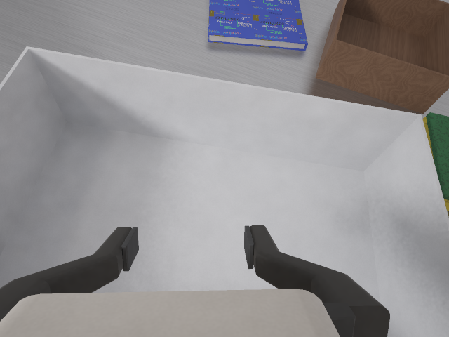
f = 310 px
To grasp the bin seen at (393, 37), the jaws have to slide right.
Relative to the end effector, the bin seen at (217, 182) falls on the right.
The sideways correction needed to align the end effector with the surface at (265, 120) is 5.1 cm right.
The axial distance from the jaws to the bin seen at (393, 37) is 29.9 cm.
